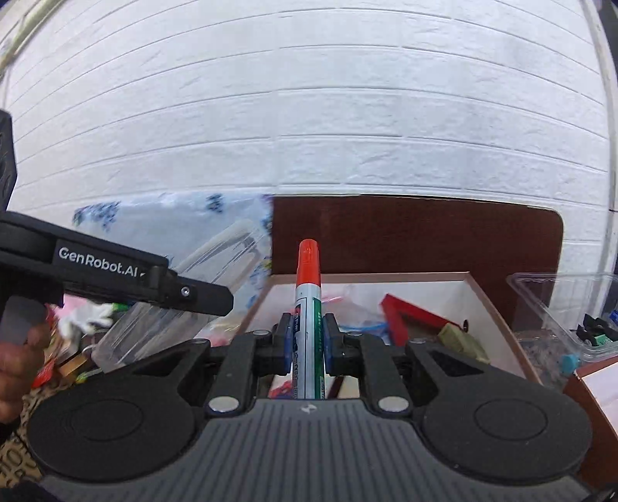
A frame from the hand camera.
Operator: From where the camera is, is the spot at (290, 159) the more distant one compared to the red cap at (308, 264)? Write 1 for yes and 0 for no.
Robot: 1
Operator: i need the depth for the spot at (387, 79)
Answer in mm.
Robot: About 367 millimeters from the camera.
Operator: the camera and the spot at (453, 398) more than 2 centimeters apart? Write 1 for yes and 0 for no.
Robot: 1
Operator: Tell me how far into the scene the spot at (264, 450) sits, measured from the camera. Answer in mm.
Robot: About 43 millimeters.
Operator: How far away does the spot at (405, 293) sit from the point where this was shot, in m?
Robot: 0.405 meters, roughly.
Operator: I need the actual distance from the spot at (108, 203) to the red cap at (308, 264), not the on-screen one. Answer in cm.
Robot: Straight line: 52.4 centimeters.
